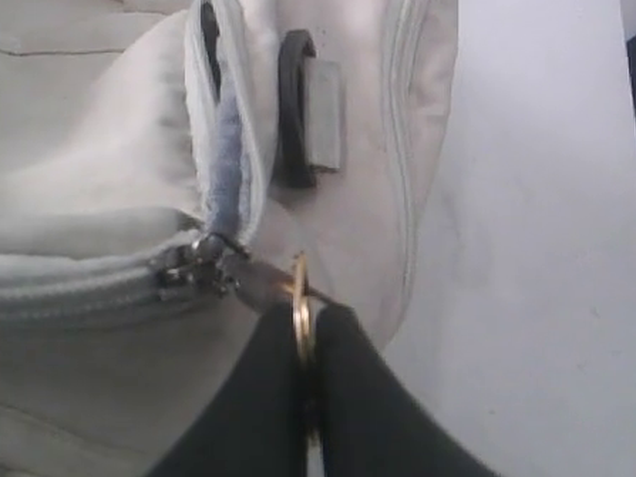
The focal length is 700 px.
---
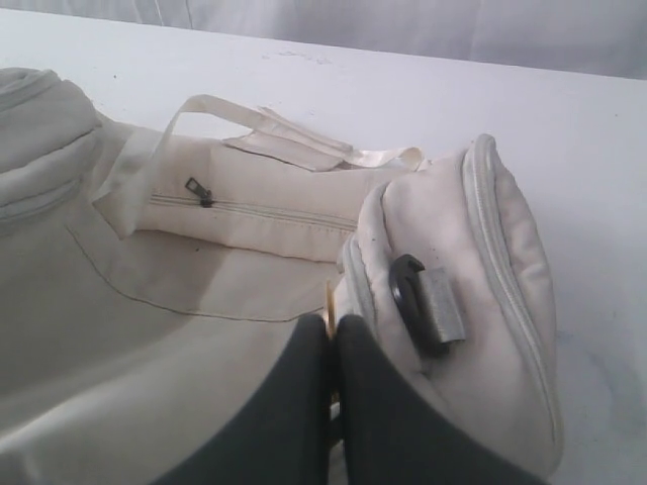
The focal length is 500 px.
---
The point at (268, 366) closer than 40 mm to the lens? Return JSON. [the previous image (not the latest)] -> {"value": false}
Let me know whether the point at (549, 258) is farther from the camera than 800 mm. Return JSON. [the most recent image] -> {"value": false}
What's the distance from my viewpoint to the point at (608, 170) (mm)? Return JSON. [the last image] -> {"value_mm": 517}
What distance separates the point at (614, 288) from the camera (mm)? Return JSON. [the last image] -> {"value_mm": 424}
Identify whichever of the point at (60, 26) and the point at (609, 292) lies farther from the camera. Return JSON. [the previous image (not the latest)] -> {"value": "point at (609, 292)"}
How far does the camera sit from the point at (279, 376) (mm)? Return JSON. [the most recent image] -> {"value_mm": 88}
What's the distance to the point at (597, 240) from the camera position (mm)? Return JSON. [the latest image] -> {"value_mm": 456}
